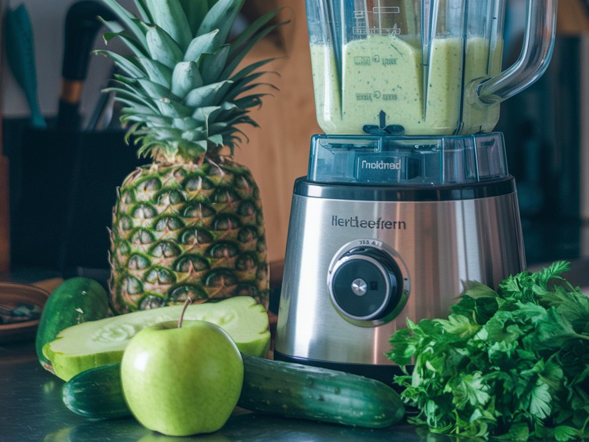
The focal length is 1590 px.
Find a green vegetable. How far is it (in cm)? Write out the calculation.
Position in the image: (262, 395)
Edge pixels: (64, 389), (398, 397)
Apparent span = √((398 − 64)² + (397 − 389)²) = 334 px
Physical span ≈ 23.3 cm
Distance = focal length × physical span ÷ apparent span = 1590 × 23.3 ÷ 334 = 110.9 cm
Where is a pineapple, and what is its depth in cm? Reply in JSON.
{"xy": [185, 129], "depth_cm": 130.0}
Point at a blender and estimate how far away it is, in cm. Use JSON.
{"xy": [406, 98], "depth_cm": 118.5}
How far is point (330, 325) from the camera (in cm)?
113.9
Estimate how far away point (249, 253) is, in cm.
130.5
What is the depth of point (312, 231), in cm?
115.4
